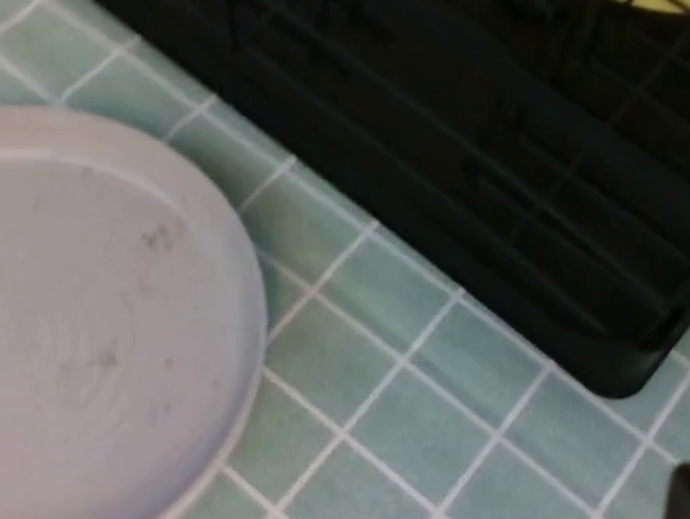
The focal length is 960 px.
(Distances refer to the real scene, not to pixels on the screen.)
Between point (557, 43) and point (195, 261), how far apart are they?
8.50 inches

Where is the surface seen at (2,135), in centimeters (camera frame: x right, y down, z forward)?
(-15.5, -5.6, 43.6)

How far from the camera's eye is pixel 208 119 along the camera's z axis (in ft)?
1.527

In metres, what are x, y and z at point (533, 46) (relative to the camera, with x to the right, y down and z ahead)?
(0.095, -0.108, 0.487)

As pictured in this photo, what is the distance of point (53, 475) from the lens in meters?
0.376

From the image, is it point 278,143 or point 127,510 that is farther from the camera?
point 278,143

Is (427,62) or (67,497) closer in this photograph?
(67,497)

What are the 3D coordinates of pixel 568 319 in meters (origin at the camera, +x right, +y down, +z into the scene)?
(0.096, 0.026, 0.411)

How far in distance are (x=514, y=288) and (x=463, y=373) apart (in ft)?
0.143

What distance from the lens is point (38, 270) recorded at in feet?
1.361

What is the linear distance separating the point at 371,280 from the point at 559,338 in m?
0.086

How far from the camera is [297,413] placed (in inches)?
15.81

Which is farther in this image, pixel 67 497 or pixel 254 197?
pixel 254 197

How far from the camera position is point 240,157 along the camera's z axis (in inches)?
17.99

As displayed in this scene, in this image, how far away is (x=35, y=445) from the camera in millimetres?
381

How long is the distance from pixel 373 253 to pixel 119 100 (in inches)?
5.69

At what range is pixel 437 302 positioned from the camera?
433 millimetres

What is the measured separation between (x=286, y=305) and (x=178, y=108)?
0.117m

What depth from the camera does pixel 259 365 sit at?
1.282 ft

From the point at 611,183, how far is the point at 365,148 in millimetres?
115

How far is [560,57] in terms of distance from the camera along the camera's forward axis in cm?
47.3
